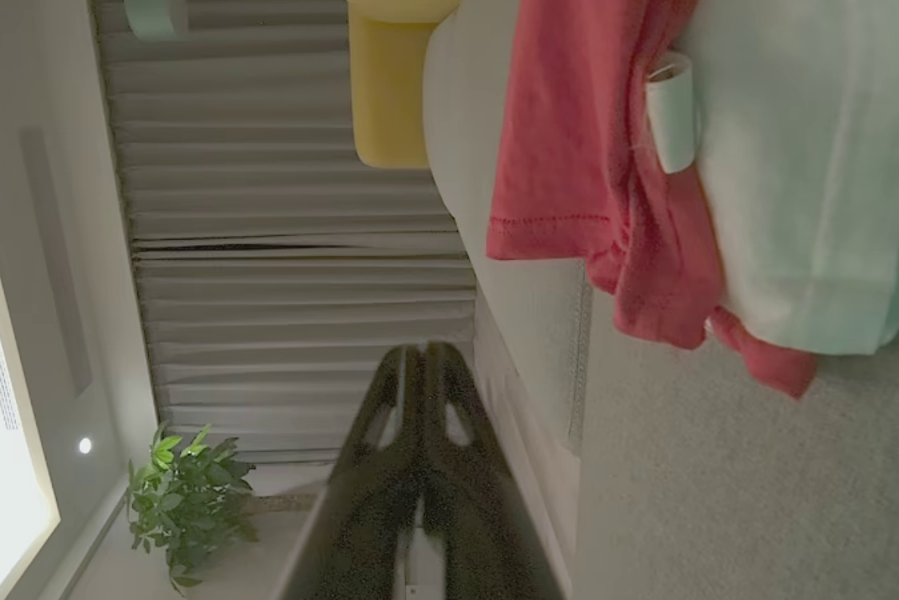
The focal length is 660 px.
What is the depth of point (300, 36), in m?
3.408
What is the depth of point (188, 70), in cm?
345.2
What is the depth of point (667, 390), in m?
0.274
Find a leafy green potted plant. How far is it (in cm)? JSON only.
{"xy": [187, 491], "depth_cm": 358.1}
